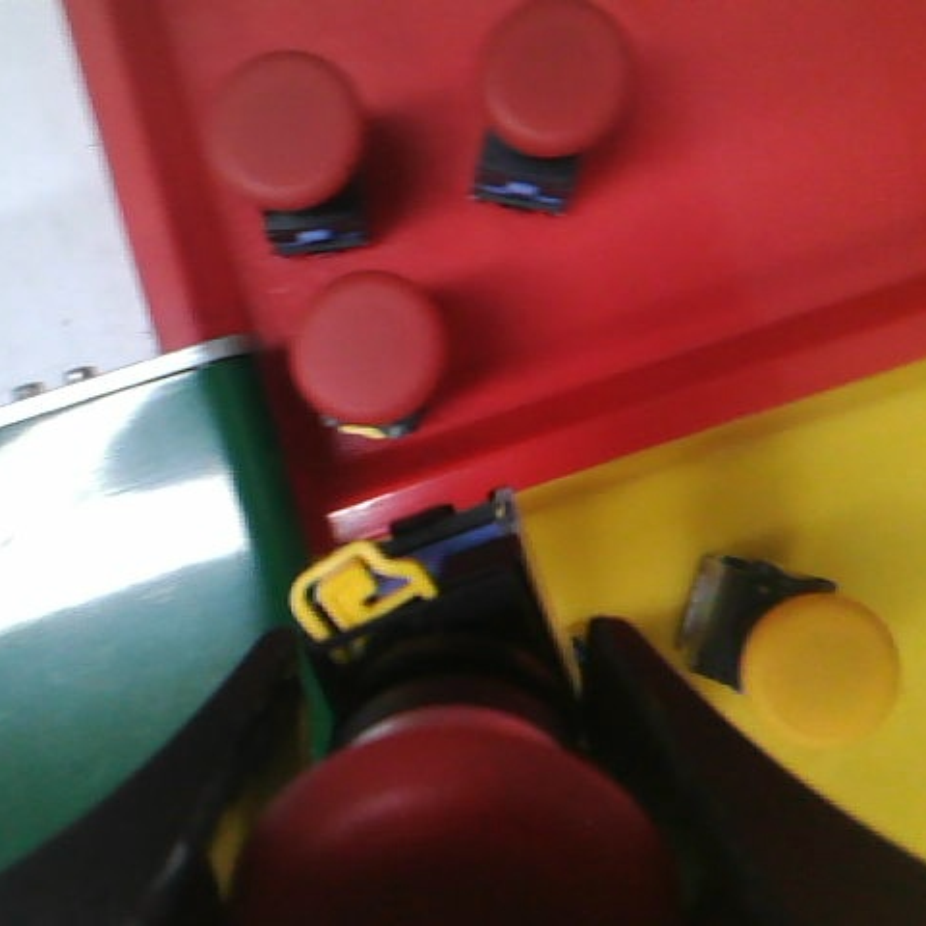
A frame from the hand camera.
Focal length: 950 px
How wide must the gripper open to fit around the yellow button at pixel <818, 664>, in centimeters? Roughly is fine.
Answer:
4 cm
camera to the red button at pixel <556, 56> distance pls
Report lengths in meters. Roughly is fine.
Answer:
0.24 m
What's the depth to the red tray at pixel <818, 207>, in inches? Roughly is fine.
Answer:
12 in
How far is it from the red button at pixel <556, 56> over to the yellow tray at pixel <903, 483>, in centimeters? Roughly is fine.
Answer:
18 cm
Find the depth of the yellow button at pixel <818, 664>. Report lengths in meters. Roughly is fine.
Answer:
0.23 m
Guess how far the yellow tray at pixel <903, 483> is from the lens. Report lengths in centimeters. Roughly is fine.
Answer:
31 cm
